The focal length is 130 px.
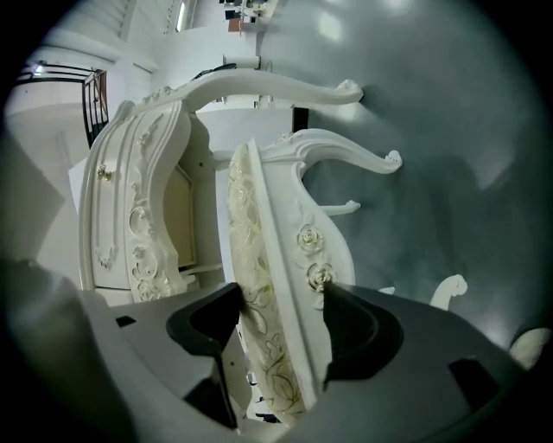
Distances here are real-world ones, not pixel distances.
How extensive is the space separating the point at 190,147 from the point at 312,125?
605 millimetres

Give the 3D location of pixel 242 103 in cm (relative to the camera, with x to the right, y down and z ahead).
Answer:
(-70.0, -231.1, 200.2)

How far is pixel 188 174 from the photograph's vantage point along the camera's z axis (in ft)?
1.418

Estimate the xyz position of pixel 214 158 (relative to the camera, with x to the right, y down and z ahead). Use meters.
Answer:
(-0.267, -0.263, 0.490)

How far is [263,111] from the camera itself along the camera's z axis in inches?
24.24

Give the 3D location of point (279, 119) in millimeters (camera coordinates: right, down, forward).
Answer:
(9, -593, 653)

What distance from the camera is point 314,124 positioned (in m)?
0.579

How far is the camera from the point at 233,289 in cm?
7.9

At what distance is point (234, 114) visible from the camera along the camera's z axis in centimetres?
59.5

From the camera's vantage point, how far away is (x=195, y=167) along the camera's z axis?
442mm

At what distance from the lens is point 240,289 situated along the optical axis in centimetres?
8.6

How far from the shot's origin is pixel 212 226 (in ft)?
1.462

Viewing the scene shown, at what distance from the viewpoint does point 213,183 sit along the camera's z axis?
50.6cm
